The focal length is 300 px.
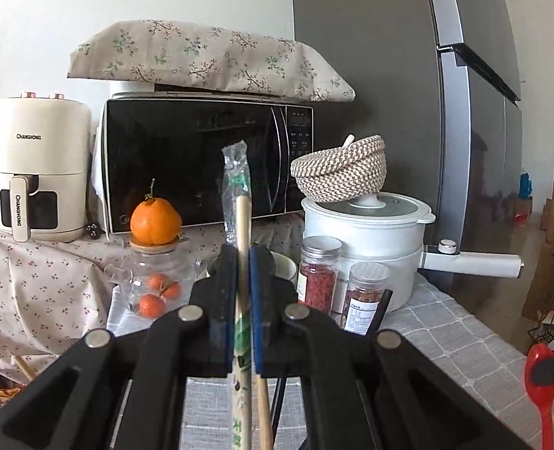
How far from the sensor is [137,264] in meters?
0.430

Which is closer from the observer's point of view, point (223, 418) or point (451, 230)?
point (223, 418)

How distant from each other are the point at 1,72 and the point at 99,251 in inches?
23.55

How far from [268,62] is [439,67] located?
388 mm

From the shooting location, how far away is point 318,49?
0.814 meters

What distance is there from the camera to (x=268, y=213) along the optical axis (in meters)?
0.653

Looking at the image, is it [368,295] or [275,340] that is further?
[368,295]

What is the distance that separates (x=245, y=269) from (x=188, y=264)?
1.470 ft

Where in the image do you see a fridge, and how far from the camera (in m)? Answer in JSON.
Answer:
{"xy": [377, 69], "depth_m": 0.662}

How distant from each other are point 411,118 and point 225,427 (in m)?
0.686

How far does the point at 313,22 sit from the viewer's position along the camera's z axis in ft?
2.624

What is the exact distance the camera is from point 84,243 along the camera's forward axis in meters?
0.490

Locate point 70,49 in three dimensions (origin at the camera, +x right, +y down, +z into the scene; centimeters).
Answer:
(-55.8, -46.2, 56.1)

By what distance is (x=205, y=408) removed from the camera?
0.946 ft

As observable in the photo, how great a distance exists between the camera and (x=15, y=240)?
37.1 cm

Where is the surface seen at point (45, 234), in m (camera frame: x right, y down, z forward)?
(-0.436, 0.036, 0.446)

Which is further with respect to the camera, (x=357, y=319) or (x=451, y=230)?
(x=451, y=230)

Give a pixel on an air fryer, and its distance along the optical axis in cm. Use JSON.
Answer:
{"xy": [35, 170], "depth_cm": 40.8}

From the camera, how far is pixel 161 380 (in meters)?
0.057

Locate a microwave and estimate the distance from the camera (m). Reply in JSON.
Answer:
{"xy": [202, 165], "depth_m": 0.543}
